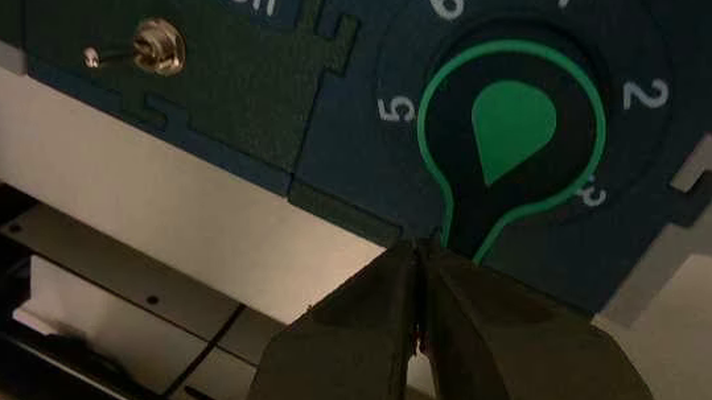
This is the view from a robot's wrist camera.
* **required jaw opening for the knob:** 4.0 cm
